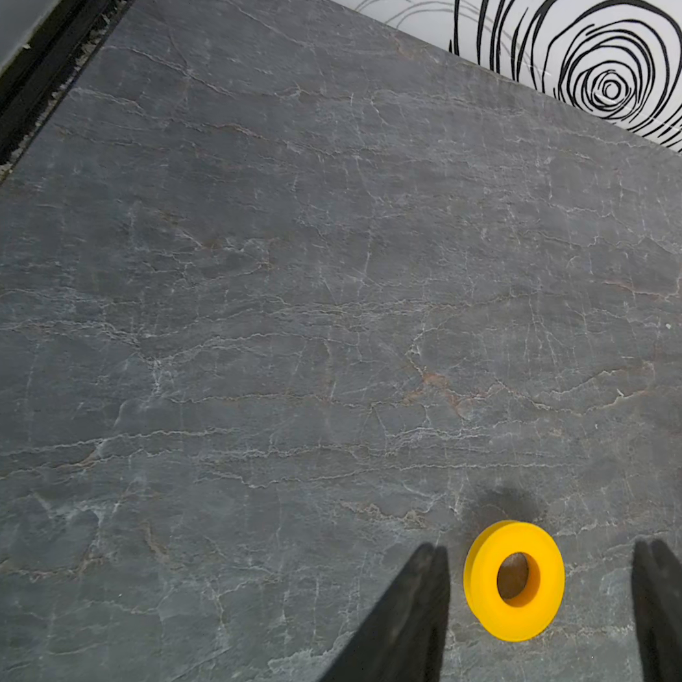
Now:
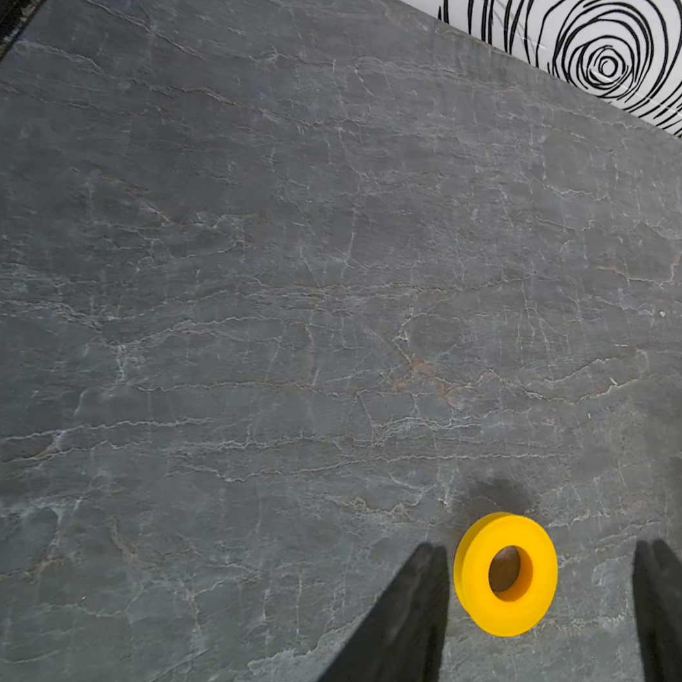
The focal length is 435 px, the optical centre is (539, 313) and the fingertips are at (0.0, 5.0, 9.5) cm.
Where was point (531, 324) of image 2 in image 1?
[538, 338]
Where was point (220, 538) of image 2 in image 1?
[244, 542]
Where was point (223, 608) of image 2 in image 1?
[246, 608]
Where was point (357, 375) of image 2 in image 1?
[372, 387]
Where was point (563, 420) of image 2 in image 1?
[570, 430]
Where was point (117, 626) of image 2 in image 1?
[149, 623]
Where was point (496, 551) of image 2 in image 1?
[504, 558]
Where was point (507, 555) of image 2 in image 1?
[515, 562]
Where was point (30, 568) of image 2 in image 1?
[73, 566]
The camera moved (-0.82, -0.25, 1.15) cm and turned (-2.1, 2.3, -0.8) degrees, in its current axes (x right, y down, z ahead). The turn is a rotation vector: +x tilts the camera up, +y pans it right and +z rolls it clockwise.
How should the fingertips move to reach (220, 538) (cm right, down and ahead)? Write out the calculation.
Match in image 1: (244, 542)
Lens distortion: small, but non-square pixels can throw off triangulation
Depth by eye ~ 22.4 cm
Right of the camera ~ -16.4 cm
Down from the camera ~ 10.9 cm
From the fingertips = (right, down, depth) - fingertips = (-16.4, 10.9, 22.4) - (0.0, 5.0, 9.5) = (-16.4, 5.9, 12.9) cm
Between the fingers? no
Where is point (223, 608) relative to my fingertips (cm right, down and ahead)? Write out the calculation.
Match in image 1: (246, 608)
Lens distortion: small
Without the rotation = (246, 608) rotated by (2.1, -2.3, 0.8) degrees = (223, 589)
Disparity in y = 589 - 608 = -19 px
Pixels from centre = 589 - 313 = 276 px
Depth = (focal length * move down - pixels from centre * move ahead) / disparity = (435 * (-0.25) - 276 * 1.15) / (-19) = (-108.75 - 317.4) / (-19) = -426.15 / (-19) = 22.4 cm
Right of the camera ~ -16.3 cm
Down from the camera ~ 14.2 cm
From the fingertips = (right, down, depth) - fingertips = (-16.3, 14.2, 22.4) - (0.0, 5.0, 9.5) = (-16.3, 9.2, 12.9) cm
Between the fingers? no
